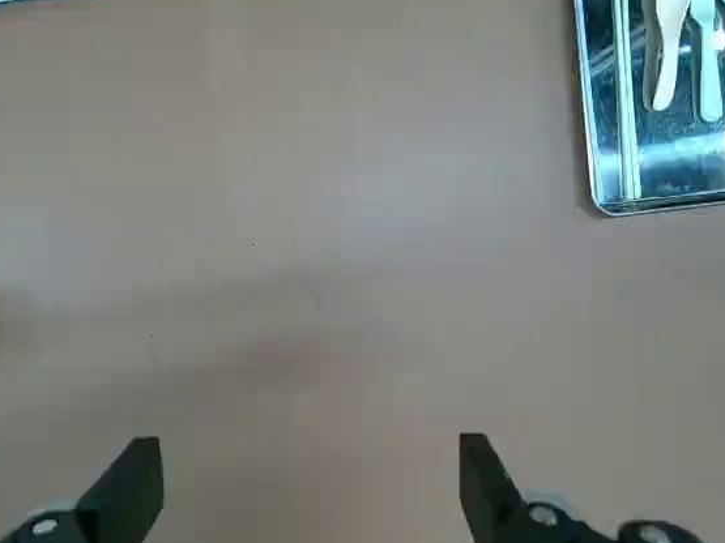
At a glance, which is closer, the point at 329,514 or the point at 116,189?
the point at 116,189

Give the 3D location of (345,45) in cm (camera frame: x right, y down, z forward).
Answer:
(-1.9, -24.4, 53.7)

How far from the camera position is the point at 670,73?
1.797 ft

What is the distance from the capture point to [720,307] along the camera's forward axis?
0.571 m

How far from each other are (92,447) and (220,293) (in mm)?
233

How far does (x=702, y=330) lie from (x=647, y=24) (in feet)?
1.114

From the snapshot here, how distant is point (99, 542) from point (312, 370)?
1.521 feet

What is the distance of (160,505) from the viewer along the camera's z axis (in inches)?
5.46

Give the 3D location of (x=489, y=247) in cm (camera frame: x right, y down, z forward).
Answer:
(13.8, -2.7, 55.9)

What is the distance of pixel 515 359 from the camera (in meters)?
0.570

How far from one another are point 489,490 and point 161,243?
0.512 metres

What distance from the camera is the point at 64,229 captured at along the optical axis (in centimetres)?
54.7

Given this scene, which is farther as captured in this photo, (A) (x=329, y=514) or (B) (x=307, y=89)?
(A) (x=329, y=514)

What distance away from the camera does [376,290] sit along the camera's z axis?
1.838 feet

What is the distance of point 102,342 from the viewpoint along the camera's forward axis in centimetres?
55.8

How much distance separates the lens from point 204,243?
1.809ft

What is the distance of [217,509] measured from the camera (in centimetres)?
57.6

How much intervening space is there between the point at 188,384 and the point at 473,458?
498 mm

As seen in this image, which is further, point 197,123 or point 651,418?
point 651,418

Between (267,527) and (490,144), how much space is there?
0.499 meters

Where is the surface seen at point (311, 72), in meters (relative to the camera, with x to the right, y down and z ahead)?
(-0.055, -0.216, 0.539)
